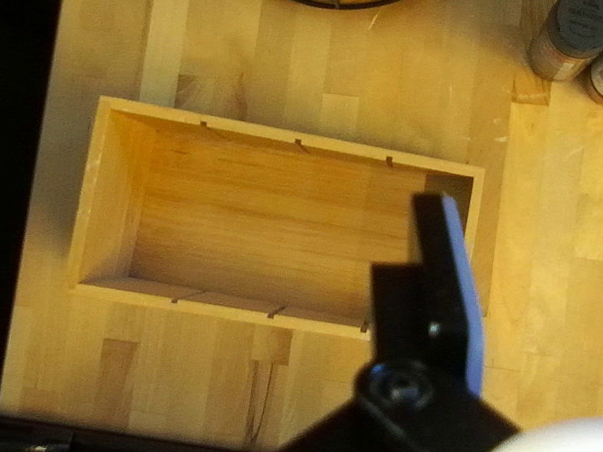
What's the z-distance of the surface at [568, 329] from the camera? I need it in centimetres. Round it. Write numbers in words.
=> sixty-two centimetres
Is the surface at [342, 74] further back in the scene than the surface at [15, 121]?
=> no
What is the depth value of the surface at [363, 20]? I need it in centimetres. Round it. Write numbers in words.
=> sixty-four centimetres
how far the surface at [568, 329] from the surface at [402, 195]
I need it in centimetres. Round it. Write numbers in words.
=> fifteen centimetres
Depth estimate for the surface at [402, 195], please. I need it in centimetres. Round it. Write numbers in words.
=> sixty-three centimetres
